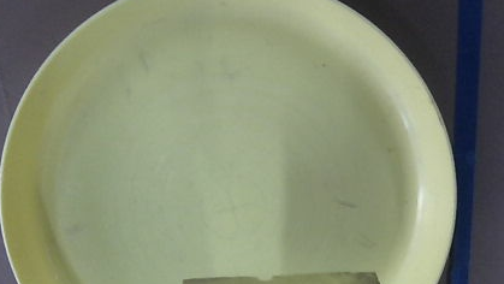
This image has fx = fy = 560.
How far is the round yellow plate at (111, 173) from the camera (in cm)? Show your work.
Physical size ≈ 18.3 cm
Opposite edges: (7, 256), (434, 103)
Apparent size = √((434 − 7)² + (256 − 103)²) = 454 px
Depth = focal length × physical size / apparent size = 560 × 18.3 / 454 = 22.6 cm
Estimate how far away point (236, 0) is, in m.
0.21
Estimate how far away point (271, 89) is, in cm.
22.7
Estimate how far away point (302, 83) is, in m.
0.23
